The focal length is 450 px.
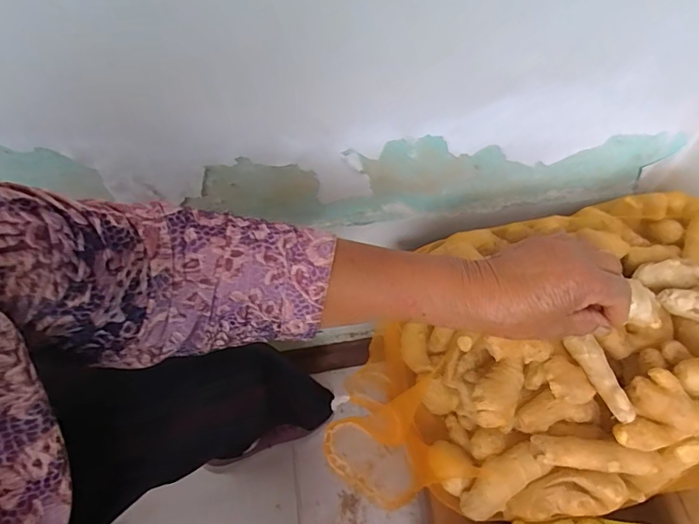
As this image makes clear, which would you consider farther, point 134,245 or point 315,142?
point 315,142

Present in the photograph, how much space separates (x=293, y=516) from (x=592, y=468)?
587 mm

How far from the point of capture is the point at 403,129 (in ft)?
1.517

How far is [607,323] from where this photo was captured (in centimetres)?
33.1

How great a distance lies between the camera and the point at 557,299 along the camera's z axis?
0.294m

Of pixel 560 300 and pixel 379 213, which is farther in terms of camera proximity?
pixel 379 213

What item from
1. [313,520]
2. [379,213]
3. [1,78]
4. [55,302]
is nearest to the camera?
[55,302]

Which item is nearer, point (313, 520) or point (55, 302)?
point (55, 302)

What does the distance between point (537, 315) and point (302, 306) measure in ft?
0.526

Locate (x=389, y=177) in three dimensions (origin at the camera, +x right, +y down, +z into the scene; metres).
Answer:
(0.046, -0.097, 0.512)

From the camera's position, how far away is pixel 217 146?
1.504 ft

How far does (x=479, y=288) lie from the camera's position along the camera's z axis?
1.004 feet

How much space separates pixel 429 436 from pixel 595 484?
14.2 centimetres

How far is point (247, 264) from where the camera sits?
0.307 m

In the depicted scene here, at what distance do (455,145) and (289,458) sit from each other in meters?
0.638

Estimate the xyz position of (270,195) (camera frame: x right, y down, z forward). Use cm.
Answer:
(-8.8, -7.6, 52.0)

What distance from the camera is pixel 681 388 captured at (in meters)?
0.347

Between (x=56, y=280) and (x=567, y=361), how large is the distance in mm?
370

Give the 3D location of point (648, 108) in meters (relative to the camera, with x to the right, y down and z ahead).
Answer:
(0.342, -0.176, 0.493)

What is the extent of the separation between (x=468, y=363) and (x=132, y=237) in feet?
0.969

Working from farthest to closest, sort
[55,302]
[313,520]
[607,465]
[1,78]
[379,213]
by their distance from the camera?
1. [313,520]
2. [379,213]
3. [1,78]
4. [607,465]
5. [55,302]

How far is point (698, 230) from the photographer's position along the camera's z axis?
1.478ft

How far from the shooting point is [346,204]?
54.0 cm
